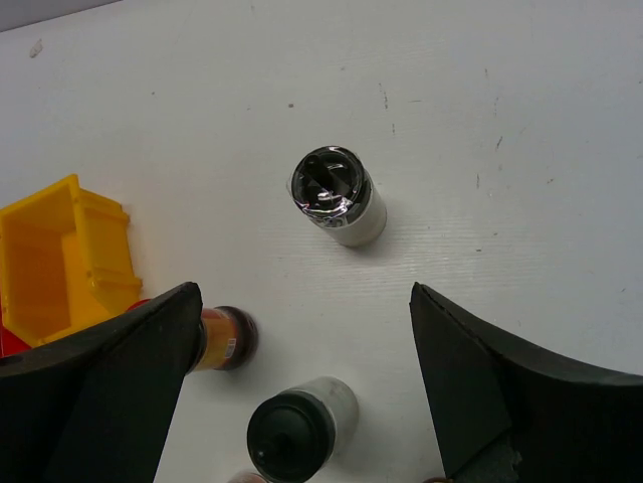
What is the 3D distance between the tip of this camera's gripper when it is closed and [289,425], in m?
0.172

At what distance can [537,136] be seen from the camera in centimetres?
37.8

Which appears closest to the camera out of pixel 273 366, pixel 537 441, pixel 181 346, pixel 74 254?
pixel 537 441

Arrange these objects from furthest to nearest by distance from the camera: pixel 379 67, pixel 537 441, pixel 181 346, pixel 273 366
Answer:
pixel 379 67, pixel 273 366, pixel 181 346, pixel 537 441

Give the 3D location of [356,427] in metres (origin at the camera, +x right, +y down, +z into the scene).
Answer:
(0.033, 0.171, 0.374)

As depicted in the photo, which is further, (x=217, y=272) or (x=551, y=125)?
(x=217, y=272)

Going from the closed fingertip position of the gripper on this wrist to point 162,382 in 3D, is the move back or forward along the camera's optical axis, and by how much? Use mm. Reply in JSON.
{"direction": "back", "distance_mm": 36}

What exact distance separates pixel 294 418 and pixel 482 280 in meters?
0.211

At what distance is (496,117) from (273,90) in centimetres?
25.6

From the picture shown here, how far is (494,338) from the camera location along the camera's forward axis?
0.301ft

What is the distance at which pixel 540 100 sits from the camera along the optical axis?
384mm

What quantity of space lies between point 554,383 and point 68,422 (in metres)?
0.083

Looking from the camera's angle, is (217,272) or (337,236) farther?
(217,272)

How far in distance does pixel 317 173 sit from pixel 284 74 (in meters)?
0.225

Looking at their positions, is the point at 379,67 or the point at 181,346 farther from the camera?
the point at 379,67

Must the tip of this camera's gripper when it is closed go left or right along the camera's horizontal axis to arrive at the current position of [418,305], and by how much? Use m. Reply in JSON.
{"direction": "right", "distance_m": 0.040}

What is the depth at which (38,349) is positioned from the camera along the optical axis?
0.081 meters

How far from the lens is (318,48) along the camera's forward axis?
18.47 inches

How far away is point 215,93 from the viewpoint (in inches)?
19.75

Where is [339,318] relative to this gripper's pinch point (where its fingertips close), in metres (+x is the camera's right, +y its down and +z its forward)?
(0.024, 0.055, 0.250)

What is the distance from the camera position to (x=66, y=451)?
72 millimetres

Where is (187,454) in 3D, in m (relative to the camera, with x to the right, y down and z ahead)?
(-0.144, 0.221, 0.418)

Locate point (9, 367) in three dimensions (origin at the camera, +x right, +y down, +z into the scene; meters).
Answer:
(-0.055, 0.021, 0.069)

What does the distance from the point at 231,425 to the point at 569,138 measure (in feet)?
1.444

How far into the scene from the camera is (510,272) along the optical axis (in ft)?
1.185

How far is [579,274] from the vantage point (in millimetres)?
345

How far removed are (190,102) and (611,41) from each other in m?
0.470
